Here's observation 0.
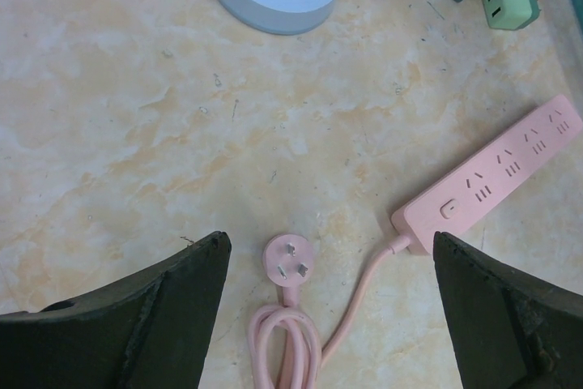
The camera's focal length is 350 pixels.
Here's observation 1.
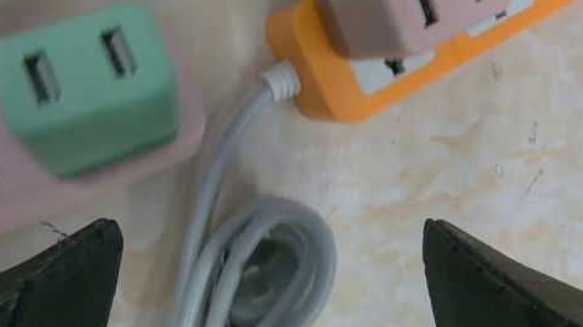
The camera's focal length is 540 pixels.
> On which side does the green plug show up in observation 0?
Right
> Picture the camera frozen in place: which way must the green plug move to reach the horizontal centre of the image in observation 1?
Right
